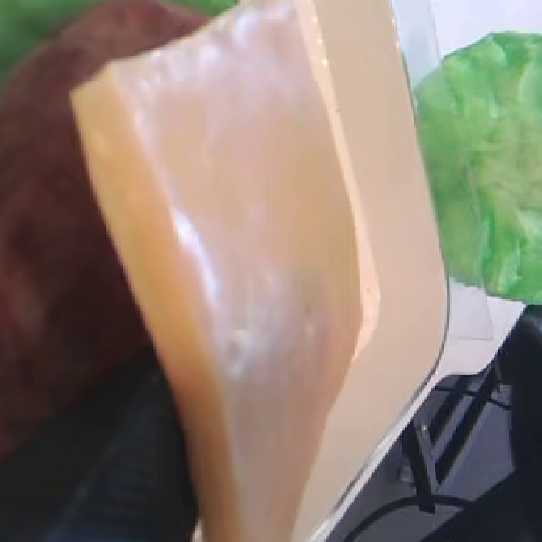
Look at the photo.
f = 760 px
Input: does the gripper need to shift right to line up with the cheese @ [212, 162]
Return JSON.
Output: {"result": false}
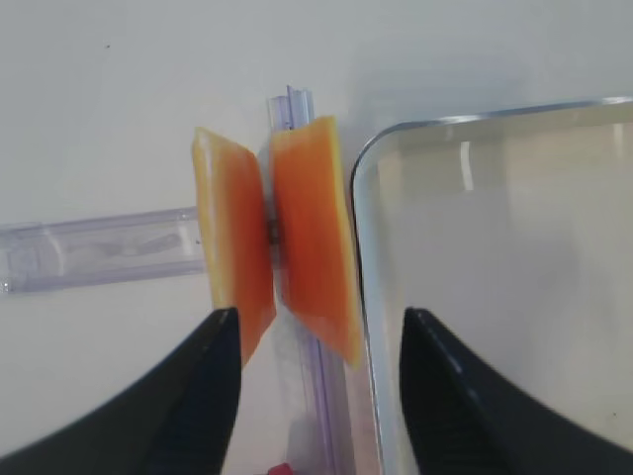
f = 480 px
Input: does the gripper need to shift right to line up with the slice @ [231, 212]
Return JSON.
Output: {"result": false}
